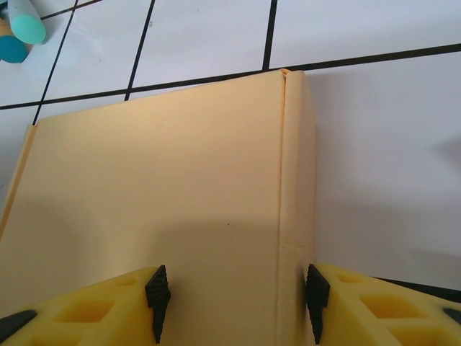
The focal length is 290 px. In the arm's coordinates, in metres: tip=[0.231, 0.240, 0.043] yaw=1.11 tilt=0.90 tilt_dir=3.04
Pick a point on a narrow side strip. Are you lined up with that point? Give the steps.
Narrow side strip: pixel (297, 180)
Going straight down, the gripper lands at: (236, 281)
Error right in the image ≈ 0.022 m
Error up in the image ≈ 0.031 m
Image right, in the arm's axes = (cos(yaw), sin(yaw)) = (cos(1.11), sin(1.11)) = (0.445, 0.896)
Image up, in the arm's axes = (-sin(yaw), cos(yaw)) = (-0.896, 0.445)
Move = error right × image right + error up × image up = 0.022 × (0.445, 0.896) + 0.031 × (-0.896, 0.445) = (-0.018, 0.034) m
Goal = tip + move = (0.231, 0.240) + (-0.018, 0.034) = (0.213, 0.274) m
Distance to move = √((-0.018)² + 0.034²) = 0.038 m
Lined up (within 0.02 m)? 0.038 ≥ 0.02, so no
